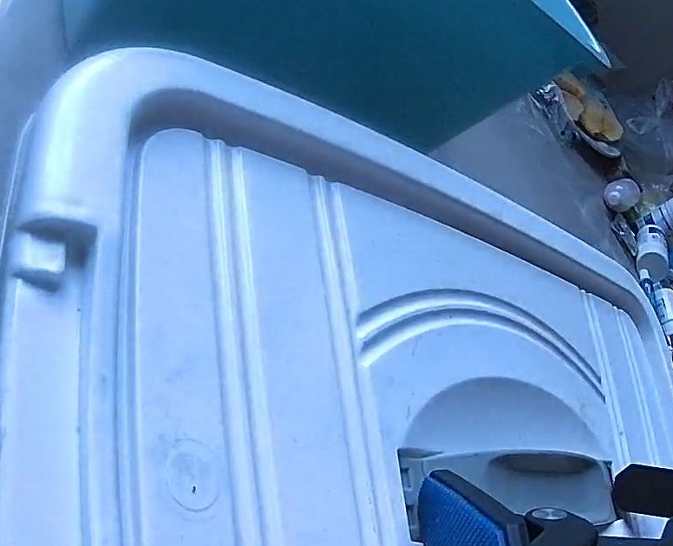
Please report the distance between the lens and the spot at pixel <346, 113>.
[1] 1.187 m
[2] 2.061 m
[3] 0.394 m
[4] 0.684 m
3
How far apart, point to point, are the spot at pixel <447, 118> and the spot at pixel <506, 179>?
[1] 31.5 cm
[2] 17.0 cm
1
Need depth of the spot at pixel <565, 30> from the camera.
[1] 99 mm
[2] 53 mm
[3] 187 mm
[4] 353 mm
4
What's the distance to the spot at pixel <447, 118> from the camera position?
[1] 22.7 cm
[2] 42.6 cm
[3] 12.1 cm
2
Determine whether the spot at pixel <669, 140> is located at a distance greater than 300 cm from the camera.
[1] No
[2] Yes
1
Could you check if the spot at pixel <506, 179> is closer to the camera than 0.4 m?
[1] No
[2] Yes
1
